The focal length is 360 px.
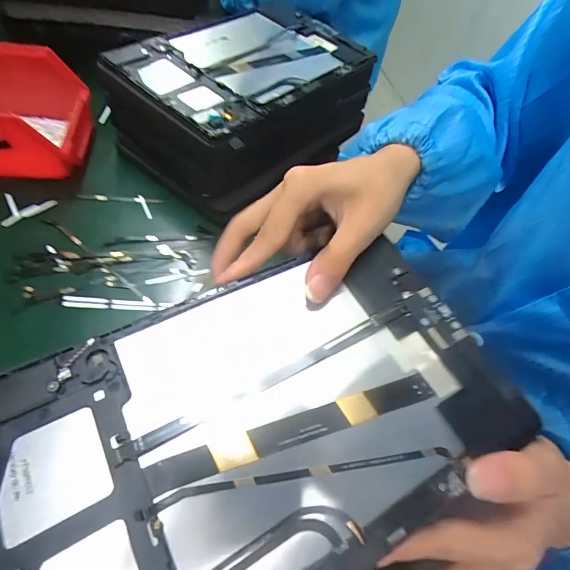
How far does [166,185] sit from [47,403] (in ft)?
0.799

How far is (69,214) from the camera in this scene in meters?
0.328

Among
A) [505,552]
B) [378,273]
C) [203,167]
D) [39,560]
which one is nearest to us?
[39,560]

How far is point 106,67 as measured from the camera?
0.321 m

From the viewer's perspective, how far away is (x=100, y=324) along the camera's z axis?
280 mm

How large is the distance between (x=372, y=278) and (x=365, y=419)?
0.087 m

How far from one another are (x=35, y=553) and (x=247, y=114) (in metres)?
0.308

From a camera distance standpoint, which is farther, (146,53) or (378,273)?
(146,53)

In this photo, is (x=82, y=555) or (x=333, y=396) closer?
(x=82, y=555)

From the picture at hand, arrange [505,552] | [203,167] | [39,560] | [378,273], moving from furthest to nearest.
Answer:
1. [203,167]
2. [378,273]
3. [505,552]
4. [39,560]

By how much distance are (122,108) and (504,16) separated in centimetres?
95.2

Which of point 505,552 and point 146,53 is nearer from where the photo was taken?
point 505,552

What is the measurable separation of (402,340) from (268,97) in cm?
24.9

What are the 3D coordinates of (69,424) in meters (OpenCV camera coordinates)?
(-0.099, 0.064, 0.165)

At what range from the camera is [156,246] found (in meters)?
0.324

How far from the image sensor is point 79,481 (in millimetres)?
153

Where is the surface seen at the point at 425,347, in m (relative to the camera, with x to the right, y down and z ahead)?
(0.079, 0.035, 0.201)

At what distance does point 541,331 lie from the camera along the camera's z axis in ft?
0.908

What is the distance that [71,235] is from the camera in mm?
316

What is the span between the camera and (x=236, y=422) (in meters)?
0.172

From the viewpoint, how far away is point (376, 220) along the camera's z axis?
0.731 feet

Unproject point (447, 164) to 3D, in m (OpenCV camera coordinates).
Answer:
(0.114, -0.084, 0.255)

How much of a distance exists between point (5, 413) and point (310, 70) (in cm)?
36.9
